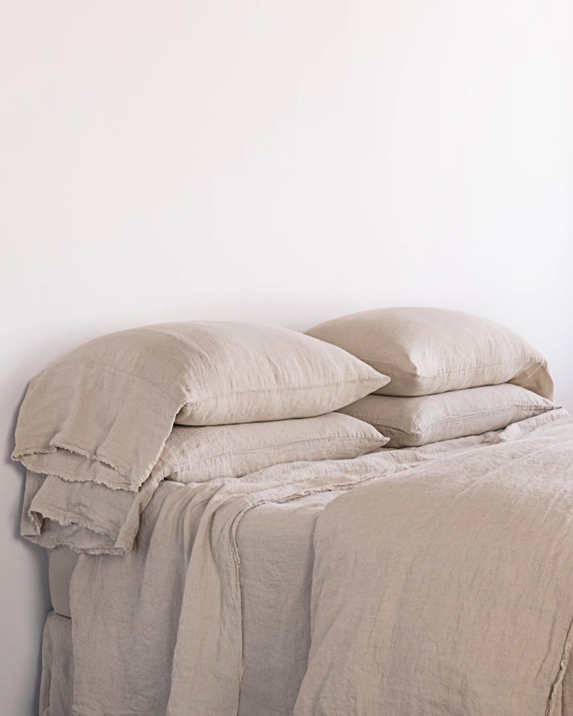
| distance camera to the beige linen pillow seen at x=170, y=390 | 2.12 meters |
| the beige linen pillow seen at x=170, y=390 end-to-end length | 0.71 meters |
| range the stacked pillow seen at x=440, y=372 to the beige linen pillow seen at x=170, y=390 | 0.74 meters |
